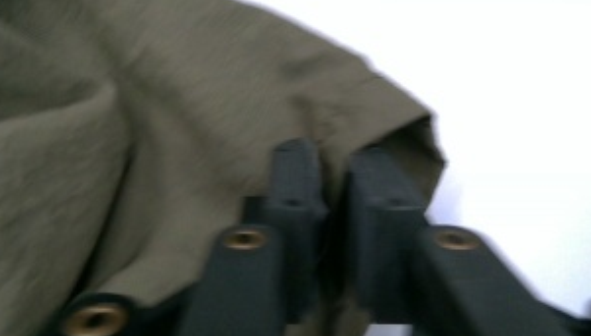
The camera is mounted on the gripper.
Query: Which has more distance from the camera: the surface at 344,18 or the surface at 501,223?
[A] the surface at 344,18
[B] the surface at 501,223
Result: [A]
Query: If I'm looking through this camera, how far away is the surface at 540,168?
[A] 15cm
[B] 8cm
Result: [A]
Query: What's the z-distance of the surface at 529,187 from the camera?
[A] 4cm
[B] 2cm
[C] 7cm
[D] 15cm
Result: [D]
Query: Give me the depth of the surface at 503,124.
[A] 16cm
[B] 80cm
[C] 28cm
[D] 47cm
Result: [A]
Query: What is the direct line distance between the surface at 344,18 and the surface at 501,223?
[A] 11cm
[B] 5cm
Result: [A]
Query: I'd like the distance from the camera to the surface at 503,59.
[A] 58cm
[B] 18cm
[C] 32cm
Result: [B]
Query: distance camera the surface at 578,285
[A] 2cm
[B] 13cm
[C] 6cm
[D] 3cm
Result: [B]
